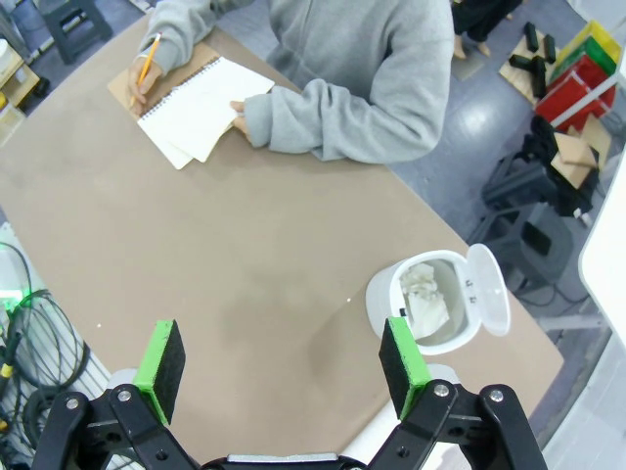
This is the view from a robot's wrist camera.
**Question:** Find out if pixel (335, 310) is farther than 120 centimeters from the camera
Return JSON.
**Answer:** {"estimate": false}

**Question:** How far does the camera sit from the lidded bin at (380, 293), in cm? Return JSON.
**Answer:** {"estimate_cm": 48.2}

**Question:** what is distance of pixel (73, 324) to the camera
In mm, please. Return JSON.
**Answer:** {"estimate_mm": 508}

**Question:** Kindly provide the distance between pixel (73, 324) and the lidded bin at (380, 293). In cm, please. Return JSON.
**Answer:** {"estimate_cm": 51.3}

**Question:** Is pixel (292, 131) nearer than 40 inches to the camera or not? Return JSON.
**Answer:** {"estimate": true}

